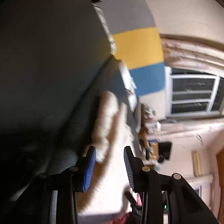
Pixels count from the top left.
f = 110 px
How much larger is the depth of pixel (x=145, y=110) than that of pixel (x=59, y=77)? Roughly is fine. Reply in plain English. Estimated 1480 mm.
Give me the depth of pixel (x=188, y=155). Roughly is fine. Reply in plain English. Estimated at 2446 mm.
camera distance: pixel (x=111, y=95) less than pixel (x=40, y=160)? Write 1 for yes and 0 for no. 0
I want the depth gap: how far behind pixel (x=188, y=108) is pixel (x=185, y=168)? Roughly is fine. Reply in plain English. Roughly 611 mm.
What distance is the table at pixel (x=34, y=77) from the camera at? Roughly is fine. Reply in plain English. 82 mm or so.
In the actual world, pixel (x=188, y=108) is how far from the table at pixel (x=34, y=77)? Roughly is fine. Reply in plain English. Just about 2218 mm.
How far do you reckon pixel (x=40, y=160) is from pixel (x=59, y=77)? Roughly is fine. Reply in plain English. ~98 mm
